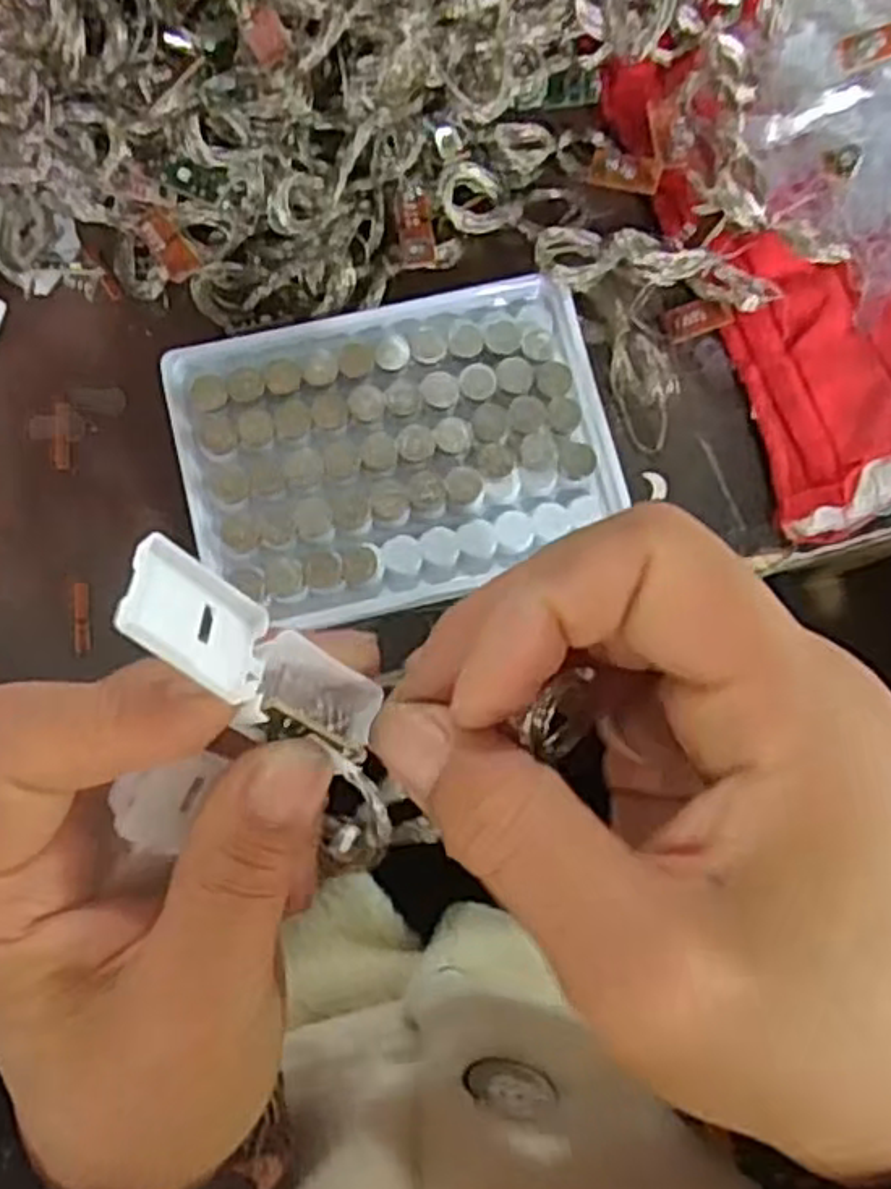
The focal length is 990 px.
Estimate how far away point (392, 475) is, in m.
0.296
